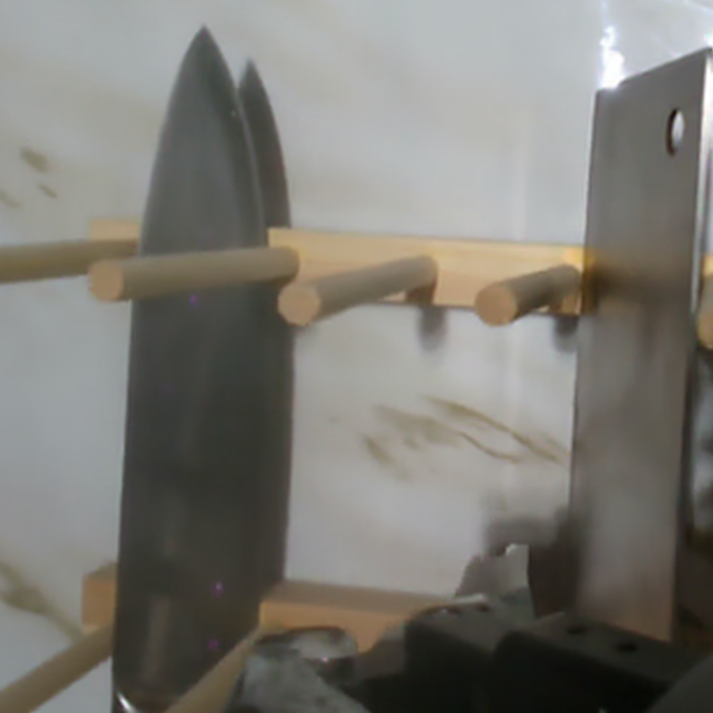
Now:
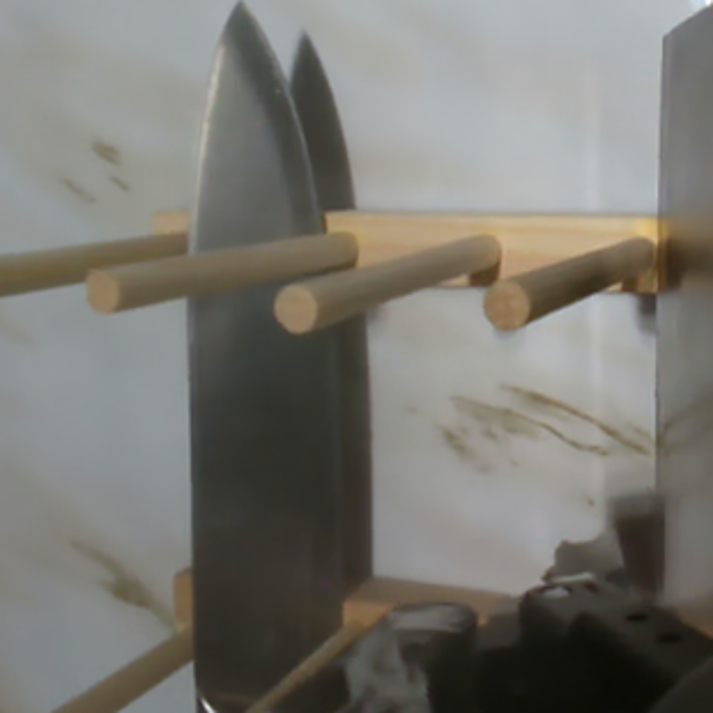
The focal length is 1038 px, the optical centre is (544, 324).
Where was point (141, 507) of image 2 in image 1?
[46, 512]
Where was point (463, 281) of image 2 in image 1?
[400, 298]
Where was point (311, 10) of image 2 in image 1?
[261, 37]
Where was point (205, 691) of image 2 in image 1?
[122, 686]
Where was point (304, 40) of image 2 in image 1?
[250, 68]
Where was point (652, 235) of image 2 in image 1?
[577, 263]
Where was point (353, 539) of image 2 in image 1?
[268, 542]
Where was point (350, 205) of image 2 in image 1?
[286, 223]
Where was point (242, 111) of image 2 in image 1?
[200, 129]
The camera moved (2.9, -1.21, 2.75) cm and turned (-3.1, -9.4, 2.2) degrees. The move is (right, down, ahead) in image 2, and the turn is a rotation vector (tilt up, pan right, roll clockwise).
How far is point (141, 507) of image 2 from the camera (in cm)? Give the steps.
In image 1: (46, 512)
Lens distortion: small
Corrected for the turn = (46, 512) rotated by (3.1, 9.4, -2.2) degrees = (251, 459)
Parallax in x = 251 - 141 = 110 px
Pixels from centre = 251 - 544 = -293 px
Depth = (focal length * move right - pixels from centre * move ahead) / parallax = (1038 * 2.9 - (-293) * 2.75) / 110 = (3010.2 - (-805.75)) / 110 = 3815.95 / 110 = 34.7 cm
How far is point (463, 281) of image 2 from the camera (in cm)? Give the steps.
In image 1: (400, 298)
Lens distortion: small
Corrected for the turn = (400, 298) rotated by (3.1, 9.4, -2.2) degrees = (569, 244)
Parallax in x = 569 - 463 = 106 px
Pixels from centre = 569 - 544 = 25 px
Depth = (focal length * move right - pixels from centre * move ahead) / parallax = (1038 * 2.9 - 25 * 2.75) / 106 = (3010.2 - 68.75) / 106 = 2941.45 / 106 = 27.7 cm
